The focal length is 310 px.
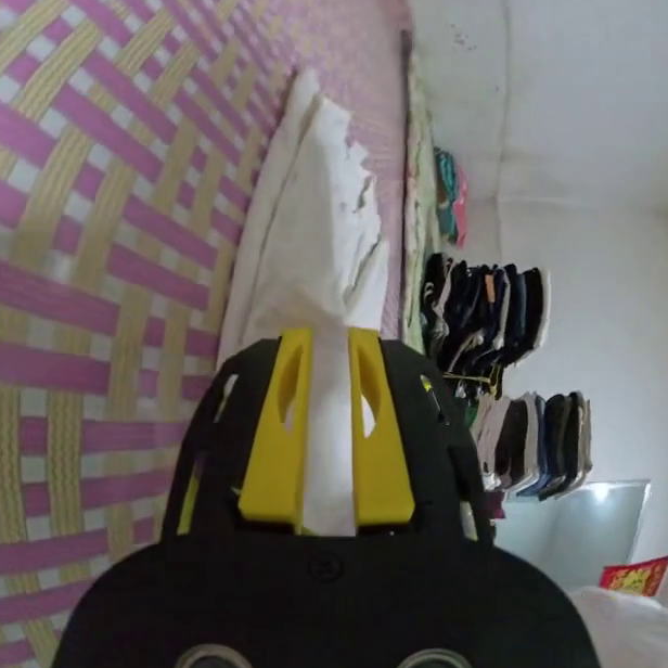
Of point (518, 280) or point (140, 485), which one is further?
point (518, 280)

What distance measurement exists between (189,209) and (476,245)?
2.13 m

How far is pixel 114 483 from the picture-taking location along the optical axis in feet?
0.38

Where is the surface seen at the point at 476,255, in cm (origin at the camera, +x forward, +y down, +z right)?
(191.8, -53.8, 97.9)

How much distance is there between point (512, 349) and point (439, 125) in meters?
1.39

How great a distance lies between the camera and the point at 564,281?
64.99 inches

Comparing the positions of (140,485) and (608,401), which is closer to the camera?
(140,485)

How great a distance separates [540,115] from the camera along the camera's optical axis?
1.15m

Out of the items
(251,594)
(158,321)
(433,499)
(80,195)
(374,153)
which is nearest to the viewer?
(251,594)

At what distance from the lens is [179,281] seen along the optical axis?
0.16m

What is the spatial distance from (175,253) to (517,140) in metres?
2.03

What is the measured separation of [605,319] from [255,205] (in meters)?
2.21

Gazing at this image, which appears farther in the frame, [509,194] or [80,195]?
[509,194]

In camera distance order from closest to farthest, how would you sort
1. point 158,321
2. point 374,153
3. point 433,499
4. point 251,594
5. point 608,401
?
1. point 251,594
2. point 433,499
3. point 158,321
4. point 374,153
5. point 608,401

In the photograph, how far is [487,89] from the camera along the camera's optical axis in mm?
1111

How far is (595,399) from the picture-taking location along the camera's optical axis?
1434 millimetres

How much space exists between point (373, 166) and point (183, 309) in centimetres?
52.4

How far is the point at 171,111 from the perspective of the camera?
0.456ft

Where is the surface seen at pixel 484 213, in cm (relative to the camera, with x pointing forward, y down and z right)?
(194.7, -87.3, 108.6)

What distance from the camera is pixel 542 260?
172.9 cm

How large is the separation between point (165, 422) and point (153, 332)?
5.0 centimetres

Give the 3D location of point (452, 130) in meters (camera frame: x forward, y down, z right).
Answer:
(1.461, -1.183, 0.687)

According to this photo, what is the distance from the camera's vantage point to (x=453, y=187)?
153.8 centimetres
